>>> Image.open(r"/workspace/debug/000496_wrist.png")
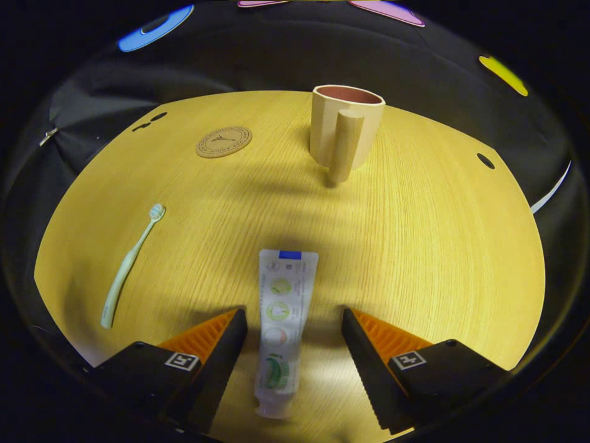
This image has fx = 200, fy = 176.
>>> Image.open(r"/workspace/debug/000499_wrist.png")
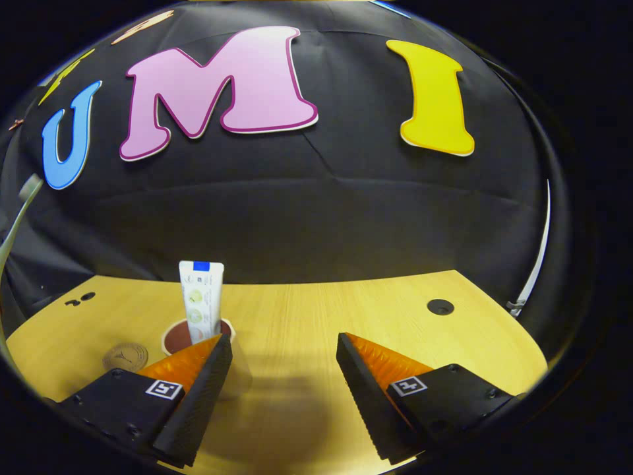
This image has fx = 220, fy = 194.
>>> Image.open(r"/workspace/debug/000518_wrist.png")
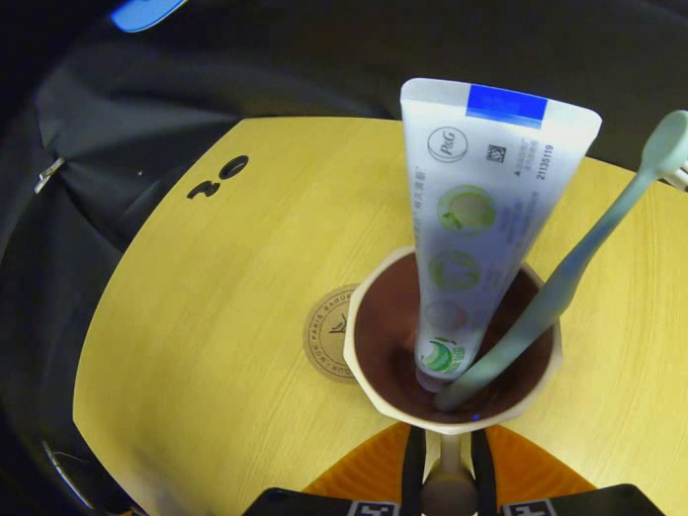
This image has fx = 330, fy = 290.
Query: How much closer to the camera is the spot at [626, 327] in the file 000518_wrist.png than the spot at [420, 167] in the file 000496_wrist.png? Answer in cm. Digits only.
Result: 6.9
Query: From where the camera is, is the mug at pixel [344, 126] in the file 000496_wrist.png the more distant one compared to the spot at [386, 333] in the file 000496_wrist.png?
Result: yep
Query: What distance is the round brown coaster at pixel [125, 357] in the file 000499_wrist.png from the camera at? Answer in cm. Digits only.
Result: 16.8
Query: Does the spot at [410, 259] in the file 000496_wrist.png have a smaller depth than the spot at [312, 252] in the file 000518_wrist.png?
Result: yep
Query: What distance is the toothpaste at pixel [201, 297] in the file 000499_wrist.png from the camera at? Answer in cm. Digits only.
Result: 17.1
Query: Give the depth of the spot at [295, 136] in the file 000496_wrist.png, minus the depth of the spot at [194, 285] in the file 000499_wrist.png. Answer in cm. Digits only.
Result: 10.2
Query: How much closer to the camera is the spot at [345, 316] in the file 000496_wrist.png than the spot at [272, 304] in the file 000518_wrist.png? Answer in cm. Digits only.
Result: 17.6
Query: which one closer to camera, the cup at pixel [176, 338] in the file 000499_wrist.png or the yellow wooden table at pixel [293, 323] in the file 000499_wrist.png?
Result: cup
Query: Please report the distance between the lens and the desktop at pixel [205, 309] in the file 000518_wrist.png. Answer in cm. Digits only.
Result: 33.9
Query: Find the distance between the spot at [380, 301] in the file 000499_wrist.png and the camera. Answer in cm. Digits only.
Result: 36.1
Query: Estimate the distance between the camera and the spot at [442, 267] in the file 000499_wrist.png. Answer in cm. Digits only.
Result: 44.8
